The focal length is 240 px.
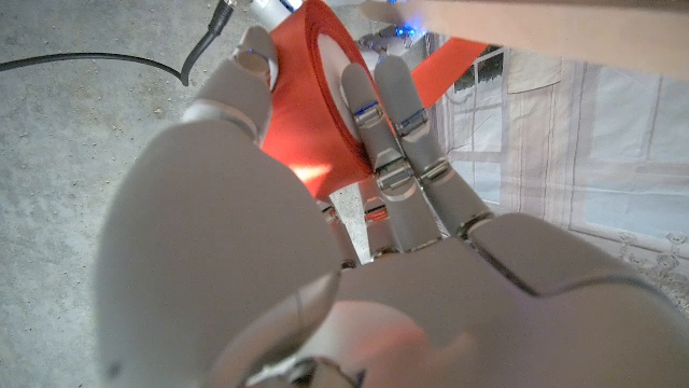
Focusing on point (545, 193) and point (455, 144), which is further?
point (455, 144)

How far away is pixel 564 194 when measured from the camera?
0.53 metres

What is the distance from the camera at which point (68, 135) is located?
591 millimetres

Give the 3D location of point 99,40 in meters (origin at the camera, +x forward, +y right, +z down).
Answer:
(0.594, -0.594, -0.363)

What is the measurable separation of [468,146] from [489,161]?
82mm

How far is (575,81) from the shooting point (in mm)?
480

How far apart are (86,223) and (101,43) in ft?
1.39

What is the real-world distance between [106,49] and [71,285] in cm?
57.4

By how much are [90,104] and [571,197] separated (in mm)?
1143

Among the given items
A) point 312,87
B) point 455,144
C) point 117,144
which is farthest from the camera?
point 455,144

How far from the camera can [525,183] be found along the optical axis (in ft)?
1.99

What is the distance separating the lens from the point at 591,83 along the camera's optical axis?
0.46m

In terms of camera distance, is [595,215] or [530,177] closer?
[595,215]

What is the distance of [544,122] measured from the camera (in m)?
0.54

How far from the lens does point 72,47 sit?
58.0 centimetres

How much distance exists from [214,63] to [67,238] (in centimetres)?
57.4

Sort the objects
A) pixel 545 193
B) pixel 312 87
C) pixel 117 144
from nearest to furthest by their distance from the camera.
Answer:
pixel 312 87 < pixel 545 193 < pixel 117 144

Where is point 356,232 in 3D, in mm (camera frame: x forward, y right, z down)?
(930, 68, 114)

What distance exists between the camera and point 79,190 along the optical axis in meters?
0.61

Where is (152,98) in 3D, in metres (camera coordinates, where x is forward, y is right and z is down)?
(0.636, -0.496, -0.248)

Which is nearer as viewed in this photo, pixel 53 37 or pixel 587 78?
pixel 587 78

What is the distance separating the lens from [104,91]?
602 mm

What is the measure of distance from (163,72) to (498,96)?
0.89 meters
